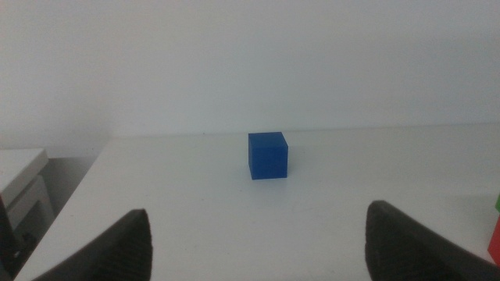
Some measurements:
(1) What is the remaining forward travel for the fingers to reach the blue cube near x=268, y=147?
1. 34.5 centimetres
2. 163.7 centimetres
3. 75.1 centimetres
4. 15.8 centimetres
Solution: 1
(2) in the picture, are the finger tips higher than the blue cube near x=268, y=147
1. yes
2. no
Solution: 2
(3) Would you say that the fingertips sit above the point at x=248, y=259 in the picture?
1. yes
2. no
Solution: 1
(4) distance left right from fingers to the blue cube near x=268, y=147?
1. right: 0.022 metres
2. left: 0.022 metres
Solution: 1
